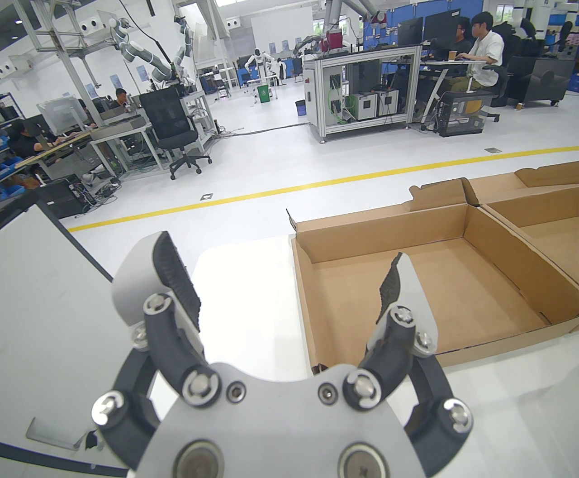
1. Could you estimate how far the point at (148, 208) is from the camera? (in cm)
approx. 243.4 cm
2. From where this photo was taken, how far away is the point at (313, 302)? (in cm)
approx. 29.5 cm
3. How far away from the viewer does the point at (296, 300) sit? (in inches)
approx. 14.6 in
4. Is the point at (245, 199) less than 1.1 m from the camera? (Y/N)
N
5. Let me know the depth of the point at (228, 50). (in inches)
approx. 214.1 in
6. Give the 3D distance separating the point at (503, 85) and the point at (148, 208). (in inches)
approx. 190.6 in
